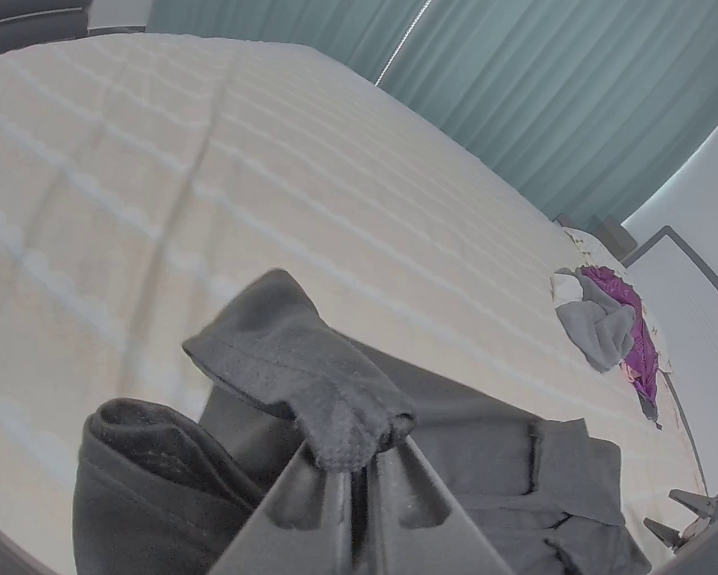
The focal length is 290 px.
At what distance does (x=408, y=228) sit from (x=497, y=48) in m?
1.39

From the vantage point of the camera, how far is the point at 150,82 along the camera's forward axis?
0.28m

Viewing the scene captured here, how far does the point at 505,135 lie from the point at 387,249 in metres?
1.45

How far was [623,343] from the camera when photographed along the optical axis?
1.504 ft

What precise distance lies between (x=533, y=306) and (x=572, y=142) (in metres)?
1.41

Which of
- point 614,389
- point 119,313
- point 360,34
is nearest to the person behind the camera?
point 119,313

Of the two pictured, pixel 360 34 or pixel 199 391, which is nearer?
pixel 199 391

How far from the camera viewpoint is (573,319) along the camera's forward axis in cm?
47.8

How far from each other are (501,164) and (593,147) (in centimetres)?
54.9

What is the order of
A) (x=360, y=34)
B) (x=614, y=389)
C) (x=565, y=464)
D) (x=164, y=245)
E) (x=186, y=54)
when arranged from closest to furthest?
(x=164, y=245)
(x=565, y=464)
(x=186, y=54)
(x=614, y=389)
(x=360, y=34)

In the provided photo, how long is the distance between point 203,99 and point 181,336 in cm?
34.5

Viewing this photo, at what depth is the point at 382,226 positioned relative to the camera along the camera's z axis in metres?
0.35

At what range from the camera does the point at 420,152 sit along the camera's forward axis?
67.6cm

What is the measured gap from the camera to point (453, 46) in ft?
3.60

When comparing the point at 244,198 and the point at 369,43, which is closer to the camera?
the point at 244,198

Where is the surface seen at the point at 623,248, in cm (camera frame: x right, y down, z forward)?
(148.5, -19.6, 127.1)

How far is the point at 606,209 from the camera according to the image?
1.42m

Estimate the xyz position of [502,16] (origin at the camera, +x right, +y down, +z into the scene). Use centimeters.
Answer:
(67.6, -125.8, 93.9)

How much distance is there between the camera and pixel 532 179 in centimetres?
142.9

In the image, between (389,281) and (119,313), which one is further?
(389,281)

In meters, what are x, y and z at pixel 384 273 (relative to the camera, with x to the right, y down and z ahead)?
(0.026, -0.014, 0.299)

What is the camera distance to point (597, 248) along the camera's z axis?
3.624 feet

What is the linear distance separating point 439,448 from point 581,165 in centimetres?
180.2
